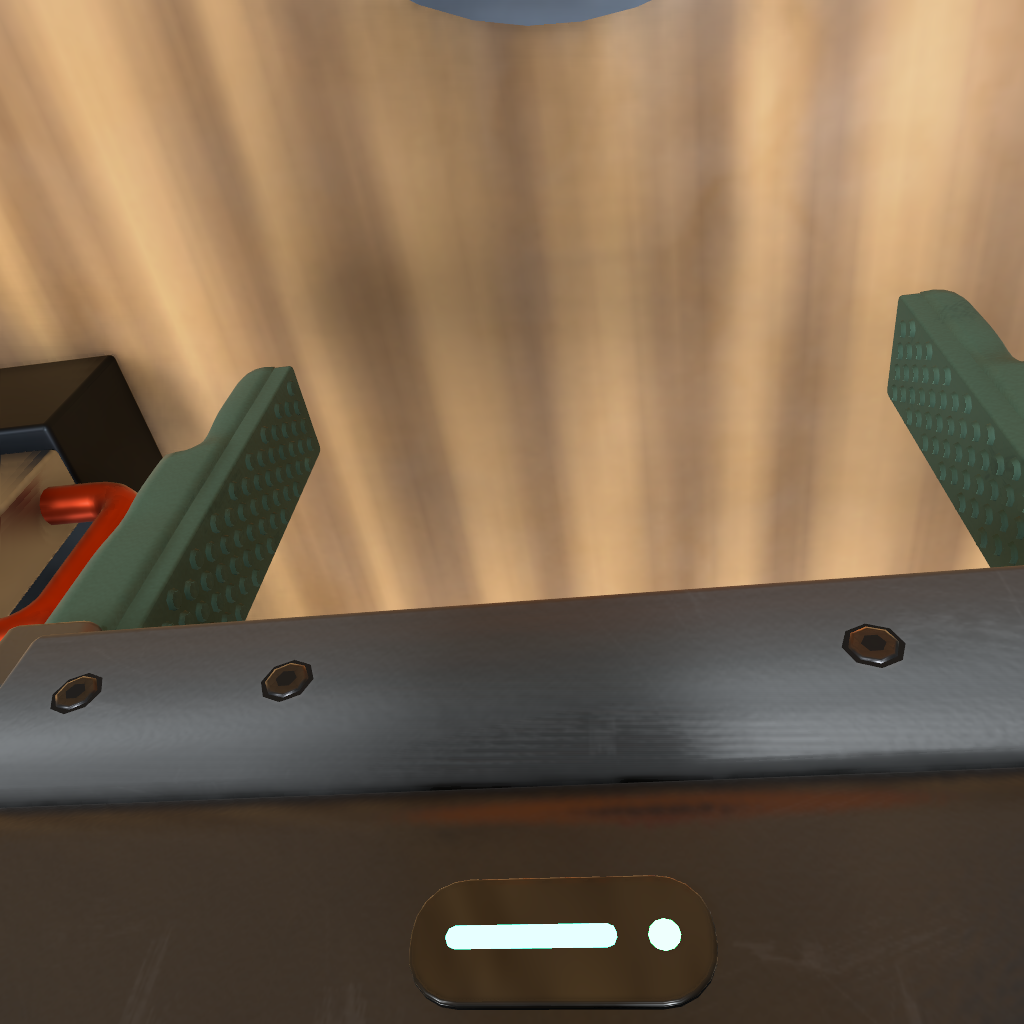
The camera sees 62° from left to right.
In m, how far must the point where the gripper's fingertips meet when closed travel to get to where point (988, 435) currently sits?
0.071

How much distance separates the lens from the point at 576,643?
74 millimetres

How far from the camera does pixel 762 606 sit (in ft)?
0.244

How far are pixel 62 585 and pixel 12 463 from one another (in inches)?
2.65

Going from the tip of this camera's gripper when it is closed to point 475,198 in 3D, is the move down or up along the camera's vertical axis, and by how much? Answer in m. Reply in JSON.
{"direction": "up", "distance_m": 0.072}

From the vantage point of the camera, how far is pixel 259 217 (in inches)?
10.59

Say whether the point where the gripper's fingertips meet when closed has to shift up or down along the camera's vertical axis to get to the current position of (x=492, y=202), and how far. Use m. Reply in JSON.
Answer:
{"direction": "up", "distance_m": 0.071}

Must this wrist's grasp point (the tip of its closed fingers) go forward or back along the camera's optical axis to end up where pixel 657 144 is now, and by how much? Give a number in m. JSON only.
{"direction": "forward", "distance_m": 0.088}

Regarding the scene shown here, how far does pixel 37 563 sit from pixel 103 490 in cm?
2.9

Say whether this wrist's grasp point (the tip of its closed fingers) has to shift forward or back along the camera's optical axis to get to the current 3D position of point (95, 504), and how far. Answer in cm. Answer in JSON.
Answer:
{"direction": "forward", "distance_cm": 9.2}

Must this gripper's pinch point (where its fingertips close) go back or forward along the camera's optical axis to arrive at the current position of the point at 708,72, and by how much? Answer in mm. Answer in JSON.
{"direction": "forward", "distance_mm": 76}

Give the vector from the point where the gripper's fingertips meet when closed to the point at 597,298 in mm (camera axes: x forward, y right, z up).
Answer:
(118, 14, 45)

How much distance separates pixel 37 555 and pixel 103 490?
0.028m

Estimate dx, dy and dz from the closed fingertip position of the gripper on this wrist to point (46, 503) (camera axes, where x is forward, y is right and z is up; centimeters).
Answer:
(9.4, -15.5, -2.3)

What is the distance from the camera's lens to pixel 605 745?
0.065m

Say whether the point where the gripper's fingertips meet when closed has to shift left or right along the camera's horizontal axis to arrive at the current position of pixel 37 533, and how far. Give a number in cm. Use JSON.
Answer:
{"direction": "left", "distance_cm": 15.7}

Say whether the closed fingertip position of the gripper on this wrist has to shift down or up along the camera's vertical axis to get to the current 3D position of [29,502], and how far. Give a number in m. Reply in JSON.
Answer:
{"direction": "down", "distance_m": 0.023}

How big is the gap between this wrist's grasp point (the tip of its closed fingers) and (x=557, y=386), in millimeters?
140

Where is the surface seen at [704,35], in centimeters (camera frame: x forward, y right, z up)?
(23.2, 5.3, 13.1)

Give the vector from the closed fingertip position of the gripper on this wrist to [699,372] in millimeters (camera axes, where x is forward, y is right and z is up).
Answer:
(132, 51, 23)
